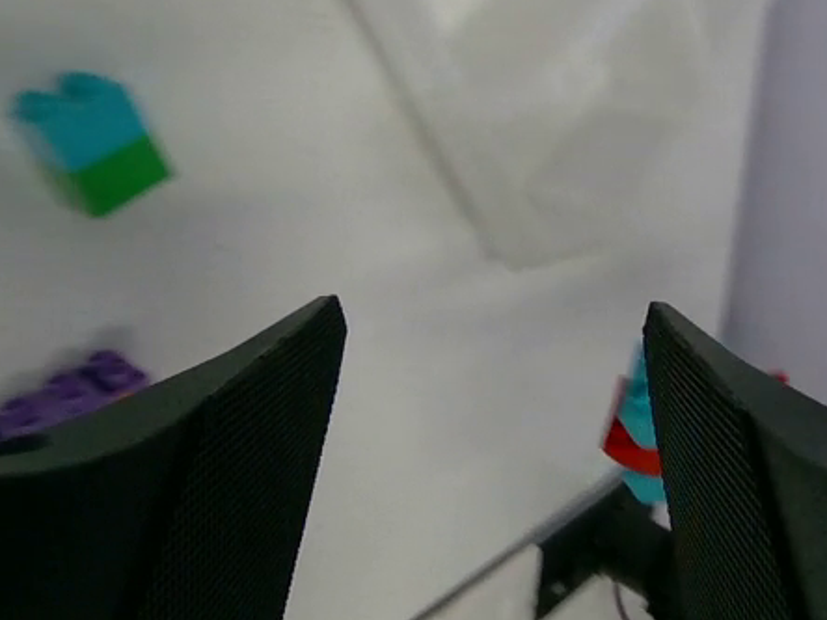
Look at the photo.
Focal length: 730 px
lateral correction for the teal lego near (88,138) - 141 mm to the left.
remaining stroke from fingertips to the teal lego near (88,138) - 95 mm.
